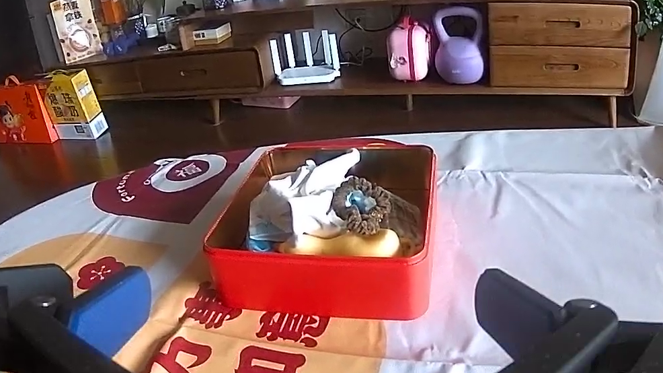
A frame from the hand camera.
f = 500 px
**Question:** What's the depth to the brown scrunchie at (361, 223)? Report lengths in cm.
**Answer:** The depth is 37.7 cm.

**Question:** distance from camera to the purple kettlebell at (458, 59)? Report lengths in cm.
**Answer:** I'd say 161.9 cm.

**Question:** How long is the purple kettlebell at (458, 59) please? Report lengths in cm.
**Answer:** That's around 26.1 cm.

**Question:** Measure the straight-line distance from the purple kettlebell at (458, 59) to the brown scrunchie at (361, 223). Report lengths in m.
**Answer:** 1.371 m

